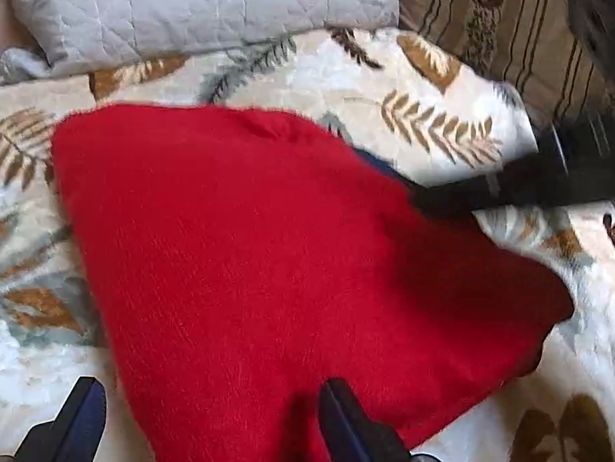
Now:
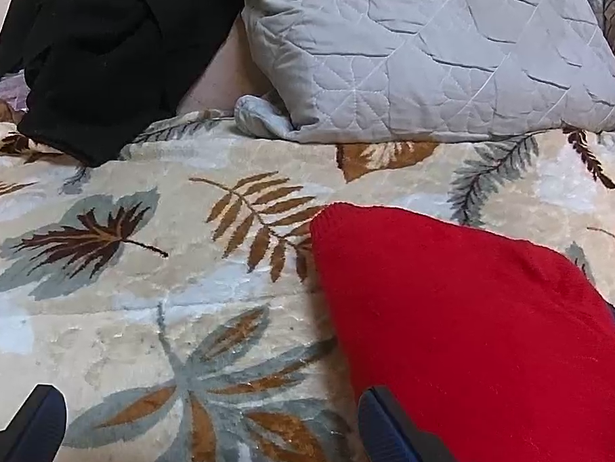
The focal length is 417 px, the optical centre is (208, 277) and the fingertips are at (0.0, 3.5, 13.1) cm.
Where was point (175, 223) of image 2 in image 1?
out of view
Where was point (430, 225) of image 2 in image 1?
[153, 112]
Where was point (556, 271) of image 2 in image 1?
[286, 126]
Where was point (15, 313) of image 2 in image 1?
out of view
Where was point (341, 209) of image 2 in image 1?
[74, 117]
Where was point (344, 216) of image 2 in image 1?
[73, 120]
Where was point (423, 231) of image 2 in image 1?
[146, 117]
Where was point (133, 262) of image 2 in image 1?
out of view
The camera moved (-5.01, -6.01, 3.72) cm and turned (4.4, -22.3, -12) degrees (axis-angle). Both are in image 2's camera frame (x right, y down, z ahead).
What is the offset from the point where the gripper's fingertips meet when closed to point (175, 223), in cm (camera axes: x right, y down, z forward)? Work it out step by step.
Match in image 1: out of view, so can't triangulate
Depth by eye ≈ 34.6 cm
Right of the camera = (x - centre x) * depth / focal length = (175 - 208) * 34.6 / 417 = -2.7 cm
Down from the camera = (y - centre y) * depth / focal length = (223 - 277) * 34.6 / 417 = -4.5 cm
Offset = (right, down, depth) - fingertips = (-2.7, -4.5, 34.6) - (0.0, 3.5, 13.1) = (-2.7, -8.0, 21.5) cm
If I closed now, would that point be between the fingertips? no
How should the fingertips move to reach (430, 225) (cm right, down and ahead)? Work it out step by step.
Match in image 1: (153, 112)
Lens distortion: too large to triangulate
Depth by eye ≈ 24.0 cm
Right of the camera ≈ 14.3 cm
Down from the camera ≈ -3.4 cm
Offset = (right, down, depth) - fingertips = (14.3, -3.4, 24.0) - (0.0, 3.5, 13.1) = (14.3, -6.9, 10.9) cm
If I closed now, would that point be between the fingertips? no
